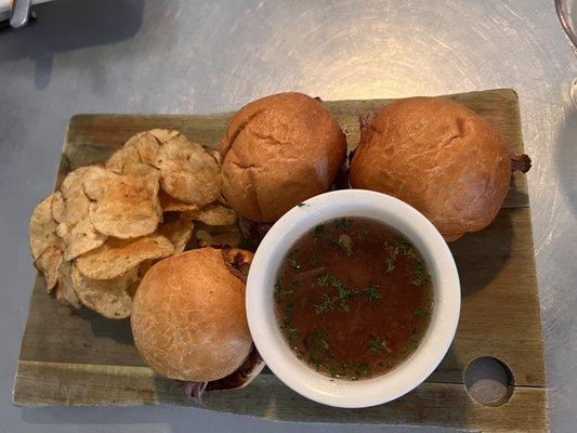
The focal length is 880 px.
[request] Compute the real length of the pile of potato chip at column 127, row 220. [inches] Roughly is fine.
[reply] 5 inches
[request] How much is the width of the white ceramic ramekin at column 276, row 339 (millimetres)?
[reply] 101 millimetres
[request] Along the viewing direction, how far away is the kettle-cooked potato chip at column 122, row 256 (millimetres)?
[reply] 480 millimetres
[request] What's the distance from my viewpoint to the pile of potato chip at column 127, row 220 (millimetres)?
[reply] 483 millimetres
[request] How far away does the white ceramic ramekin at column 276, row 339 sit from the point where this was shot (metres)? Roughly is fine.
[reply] 0.42 metres
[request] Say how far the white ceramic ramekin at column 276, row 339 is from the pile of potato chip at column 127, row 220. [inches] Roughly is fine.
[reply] 5 inches
